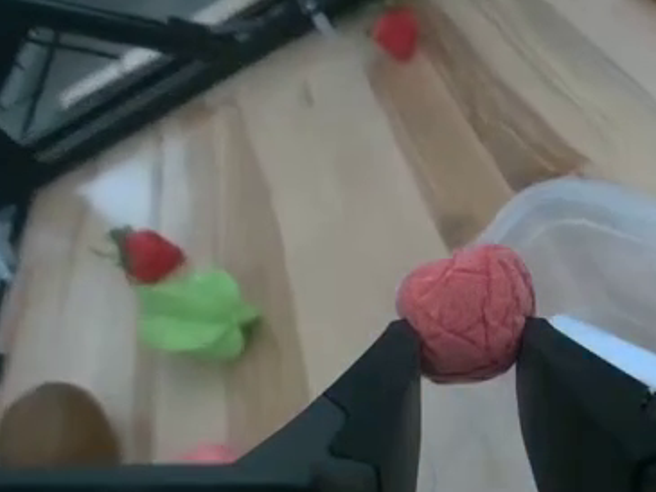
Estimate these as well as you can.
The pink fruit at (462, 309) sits 95 millimetres from the camera.
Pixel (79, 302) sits 427 millimetres from the camera.
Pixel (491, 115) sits 334 millimetres from the camera.
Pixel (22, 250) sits 517 millimetres from the camera.
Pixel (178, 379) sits 332 millimetres from the camera.
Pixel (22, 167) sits 559 millimetres from the camera.
